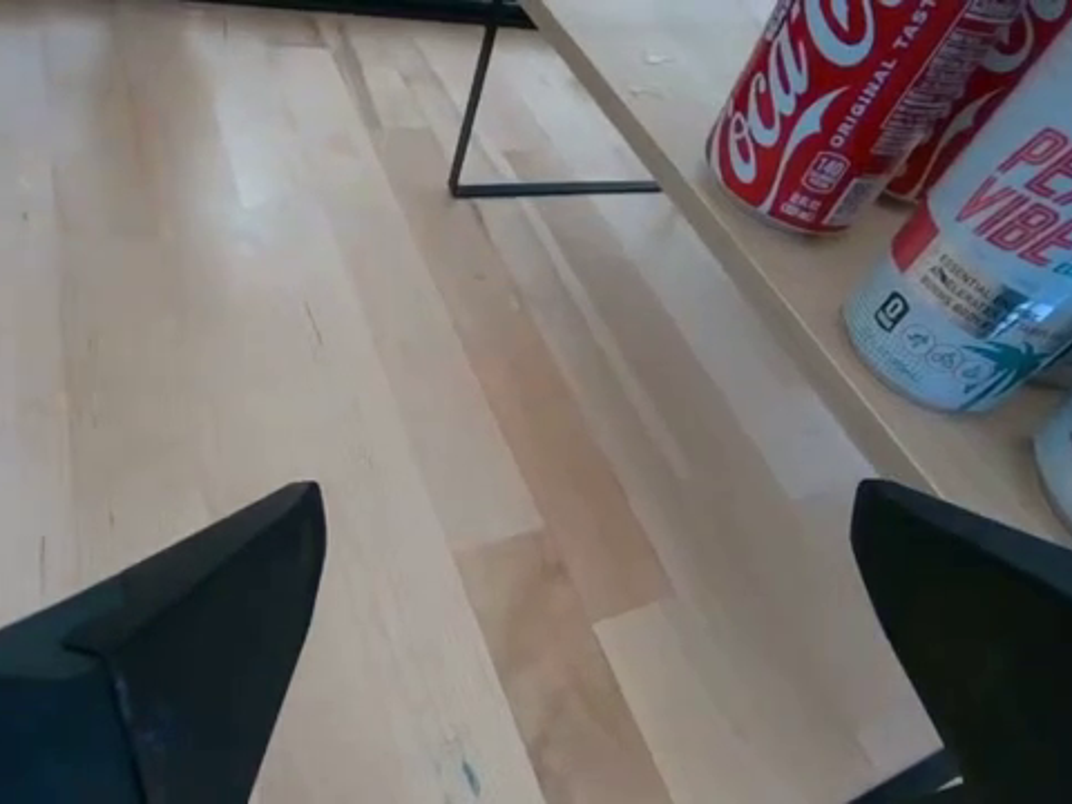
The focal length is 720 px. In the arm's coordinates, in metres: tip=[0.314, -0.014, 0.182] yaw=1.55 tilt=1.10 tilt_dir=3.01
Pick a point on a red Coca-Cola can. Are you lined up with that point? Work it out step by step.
Red Coca-Cola can: pixel (860, 65)
Where the gripper would land if lowered straight down: below the picture
Error right in the picture ~ 0.092 m
Error up in the picture ~ 0.162 m
Picture right, in the arm's axes = (cos(yaw), sin(yaw)) = (cos(1.55), sin(1.55)) = (0.021, 1.000)
Picture up, in the arm's axes = (-sin(yaw), cos(yaw)) = (-1.000, 0.021)
Move = error right * picture right + error up * picture up = 0.092 * (0.021, 1.000) + 0.162 * (-1.000, 0.021) = (-0.160, 0.095) m
New position = tip + move = (0.314, -0.014) + (-0.160, 0.095) = (0.154, 0.081) m
Distance to move = sqrt((-0.160)**2 + 0.095**2) = 0.186 m
Lined up (within 0.02 m)? 0.186 >= 0.02, so no
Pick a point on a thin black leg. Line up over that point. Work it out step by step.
Thin black leg: pixel (503, 188)
Where the gripper would land if lowered straight down: below the picture
Error right in the picture ~ 0.021 m
Error up in the picture ~ 0.377 m
Picture right, in the arm's axes = (cos(yaw), sin(yaw)) = (cos(1.55), sin(1.55)) = (0.021, 1.000)
Picture up, in the arm's axes = (-sin(yaw), cos(yaw)) = (-1.000, 0.021)
Move = error right * picture right + error up * picture up = 0.021 * (0.021, 1.000) + 0.377 * (-1.000, 0.021) = (-0.377, 0.029) m
New position = tip + move = (0.314, -0.014) + (-0.377, 0.029) = (-0.063, 0.015) m
Distance to move = sqrt((-0.377)**2 + 0.029**2) = 0.378 m
Lined up before moving (within 0.02 m)? 0.378 >= 0.02, so no
